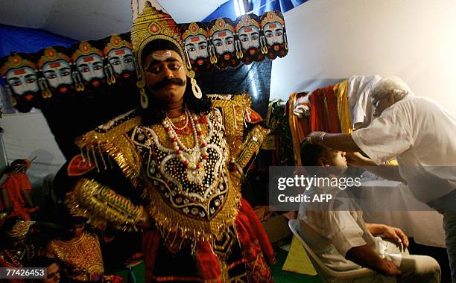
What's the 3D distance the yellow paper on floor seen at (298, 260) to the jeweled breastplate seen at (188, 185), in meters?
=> 0.79
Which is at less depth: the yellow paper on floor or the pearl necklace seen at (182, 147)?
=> pearl necklace
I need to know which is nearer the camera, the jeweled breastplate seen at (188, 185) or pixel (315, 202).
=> jeweled breastplate seen at (188, 185)
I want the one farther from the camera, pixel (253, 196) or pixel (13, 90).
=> pixel (253, 196)
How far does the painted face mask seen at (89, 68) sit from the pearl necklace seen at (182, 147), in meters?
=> 0.51
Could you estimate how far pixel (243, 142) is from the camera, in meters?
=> 1.27
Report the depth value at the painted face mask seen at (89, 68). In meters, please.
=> 1.23
